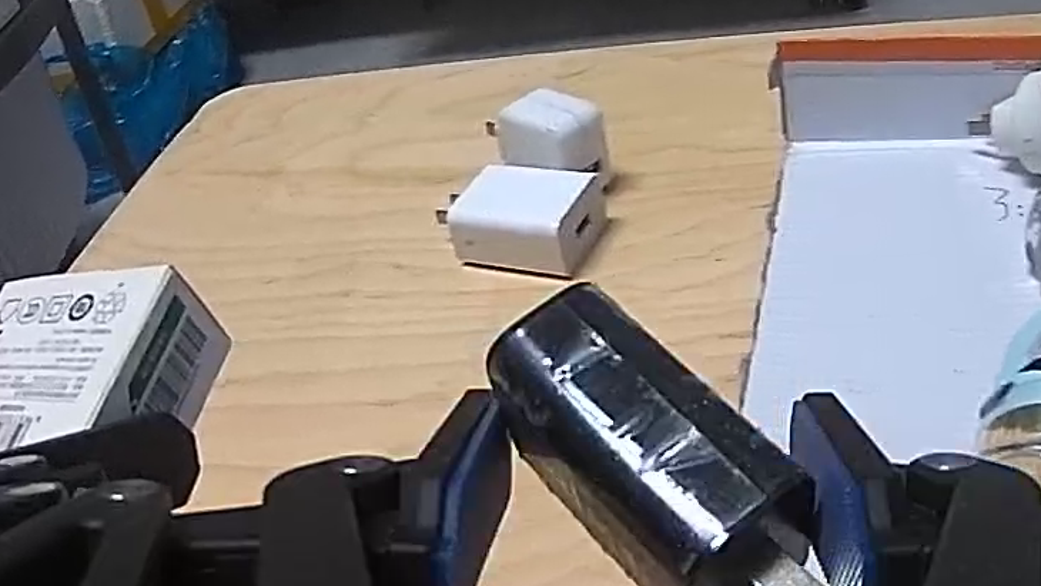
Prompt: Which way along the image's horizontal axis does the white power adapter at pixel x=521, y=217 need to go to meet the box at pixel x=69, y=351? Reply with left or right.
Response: left

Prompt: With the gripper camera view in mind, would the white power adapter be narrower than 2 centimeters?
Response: nope

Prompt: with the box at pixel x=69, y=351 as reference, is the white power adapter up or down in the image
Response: up

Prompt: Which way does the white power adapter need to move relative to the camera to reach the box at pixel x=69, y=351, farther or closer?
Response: closer

